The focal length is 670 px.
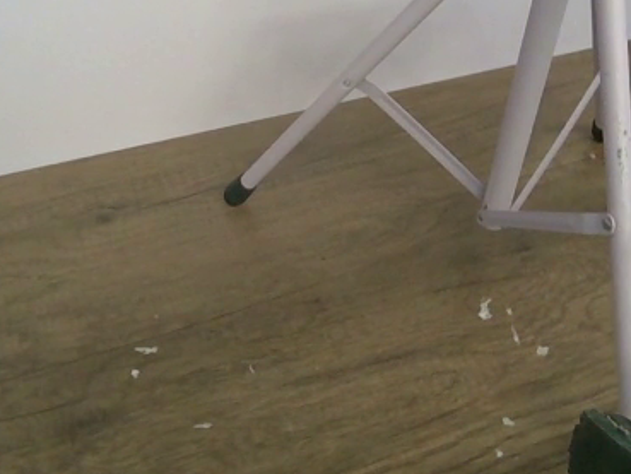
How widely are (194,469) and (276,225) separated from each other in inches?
8.49

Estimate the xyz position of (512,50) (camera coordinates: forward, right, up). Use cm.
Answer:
(72.9, 21.0, 20.0)

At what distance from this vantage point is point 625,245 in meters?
0.349

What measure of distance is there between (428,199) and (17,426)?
1.165 feet

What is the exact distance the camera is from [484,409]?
42.1 cm

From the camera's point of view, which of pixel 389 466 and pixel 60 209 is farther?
pixel 60 209

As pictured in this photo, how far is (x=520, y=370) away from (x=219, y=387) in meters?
0.193

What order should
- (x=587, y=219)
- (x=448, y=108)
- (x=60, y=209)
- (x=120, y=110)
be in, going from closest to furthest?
(x=587, y=219), (x=60, y=209), (x=120, y=110), (x=448, y=108)

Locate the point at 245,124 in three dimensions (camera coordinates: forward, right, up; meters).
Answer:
(0.647, -0.069, 0.110)

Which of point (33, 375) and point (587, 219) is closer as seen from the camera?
point (587, 219)

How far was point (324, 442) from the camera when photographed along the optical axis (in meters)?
0.400

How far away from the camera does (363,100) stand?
0.682 m

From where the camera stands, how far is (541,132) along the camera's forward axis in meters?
0.647

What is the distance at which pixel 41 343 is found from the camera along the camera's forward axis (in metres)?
0.444

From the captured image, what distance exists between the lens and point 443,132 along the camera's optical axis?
64.3 centimetres

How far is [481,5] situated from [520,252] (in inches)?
11.18

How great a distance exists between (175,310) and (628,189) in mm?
294

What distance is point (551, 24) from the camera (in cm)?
38.9

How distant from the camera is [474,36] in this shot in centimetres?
69.6

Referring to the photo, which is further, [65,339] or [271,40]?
[271,40]

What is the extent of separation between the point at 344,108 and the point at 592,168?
233 mm

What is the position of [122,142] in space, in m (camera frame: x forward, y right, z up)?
(0.609, -0.180, 0.088)

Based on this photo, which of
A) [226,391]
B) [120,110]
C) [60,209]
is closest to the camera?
[226,391]
